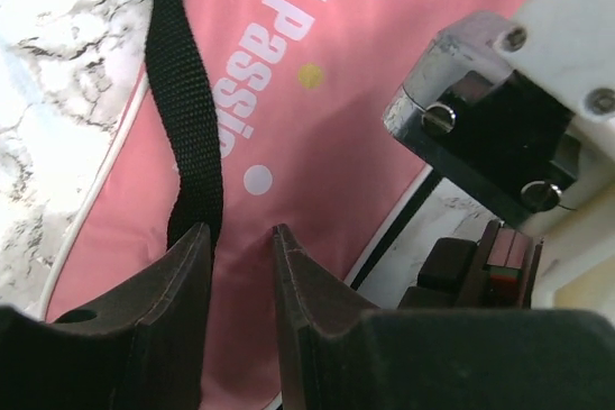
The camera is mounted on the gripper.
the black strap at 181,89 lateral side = left
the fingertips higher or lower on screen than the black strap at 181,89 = lower
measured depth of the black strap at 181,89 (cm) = 16.4
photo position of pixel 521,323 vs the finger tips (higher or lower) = lower
